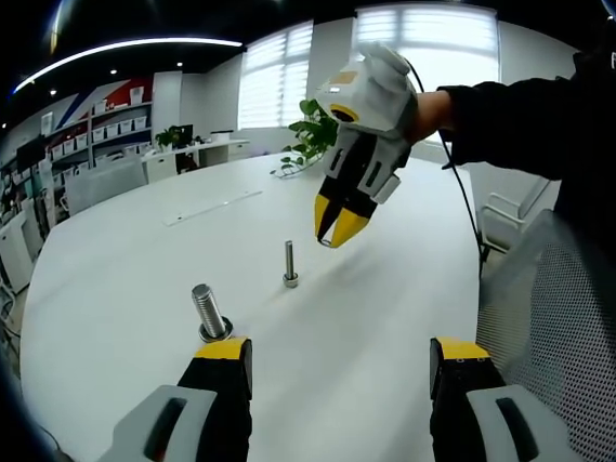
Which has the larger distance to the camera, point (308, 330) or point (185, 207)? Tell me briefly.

Point (185, 207) is deeper.

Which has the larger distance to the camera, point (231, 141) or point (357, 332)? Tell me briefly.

Point (231, 141) is deeper.

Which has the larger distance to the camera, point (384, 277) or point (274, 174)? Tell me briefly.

Point (274, 174) is deeper.

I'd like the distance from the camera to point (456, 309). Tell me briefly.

That's 23.5 cm.

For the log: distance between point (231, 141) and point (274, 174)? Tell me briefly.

It's about 282.1 cm.

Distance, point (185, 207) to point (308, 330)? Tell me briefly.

Just about 50.7 cm.

